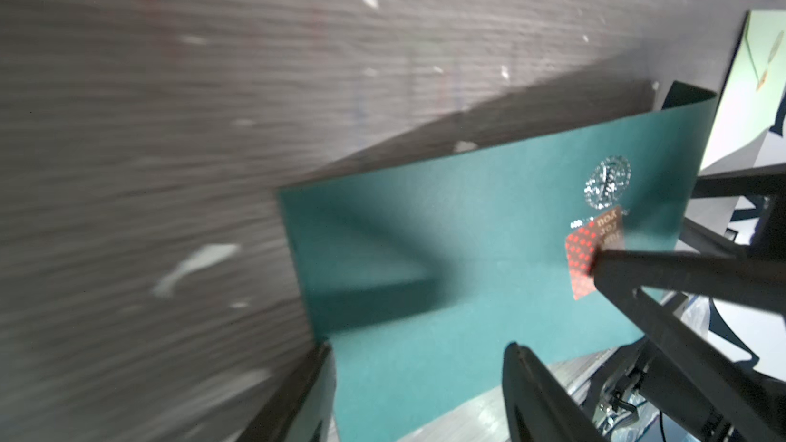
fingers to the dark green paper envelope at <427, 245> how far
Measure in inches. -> About 1.4 inches.
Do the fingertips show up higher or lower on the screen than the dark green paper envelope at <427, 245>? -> Lower.
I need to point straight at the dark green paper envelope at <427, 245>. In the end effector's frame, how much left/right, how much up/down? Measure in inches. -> Right 0.2 inches, up 1.2 inches.
